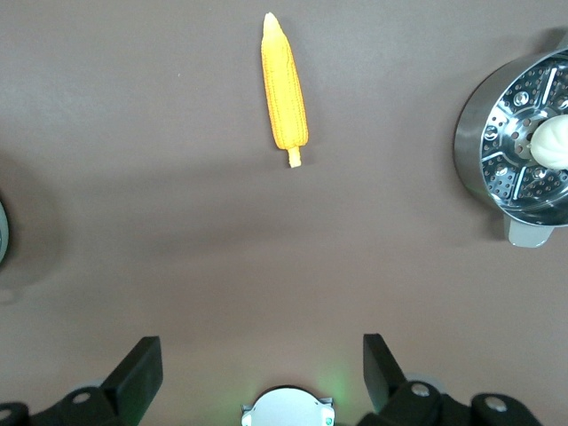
Which way is the cob at x=287, y=111 from the fingertips, left or right, and how far?

Should be 1.5 cm to the right.

How much further along its pointing direction must the tool tip go to reach the level of the cob at x=287, y=111?

33.3 cm along the approach axis.

